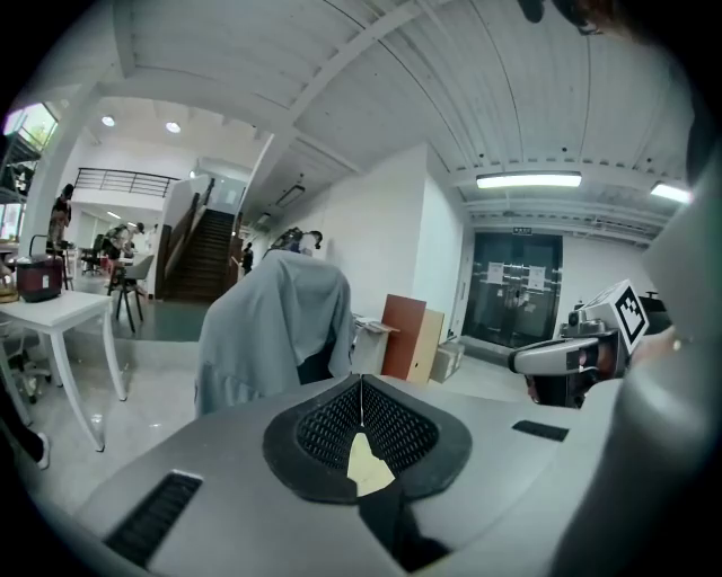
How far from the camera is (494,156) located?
1.428 m

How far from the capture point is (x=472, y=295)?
341.1 cm

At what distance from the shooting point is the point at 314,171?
2.585m

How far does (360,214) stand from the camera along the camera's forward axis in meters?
2.249

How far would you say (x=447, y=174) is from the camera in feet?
6.567

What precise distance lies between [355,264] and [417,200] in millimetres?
1090

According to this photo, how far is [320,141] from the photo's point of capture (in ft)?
5.621

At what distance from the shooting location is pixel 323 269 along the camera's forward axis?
0.542m

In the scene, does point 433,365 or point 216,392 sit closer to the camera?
point 216,392

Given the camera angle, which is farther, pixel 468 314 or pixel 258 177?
pixel 468 314

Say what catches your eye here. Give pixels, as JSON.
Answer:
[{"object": "ceiling strip light", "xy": [529, 179]}]

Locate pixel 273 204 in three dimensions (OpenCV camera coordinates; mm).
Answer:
(-2338, -2355, 4064)

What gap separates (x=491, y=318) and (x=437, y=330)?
2333mm

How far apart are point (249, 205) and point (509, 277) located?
6280 mm

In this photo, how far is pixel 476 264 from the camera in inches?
132.67

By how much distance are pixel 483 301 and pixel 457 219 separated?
1.982 m

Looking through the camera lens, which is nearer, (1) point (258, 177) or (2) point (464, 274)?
(1) point (258, 177)

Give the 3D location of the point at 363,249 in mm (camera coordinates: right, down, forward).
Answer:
(53, -531, 2153)
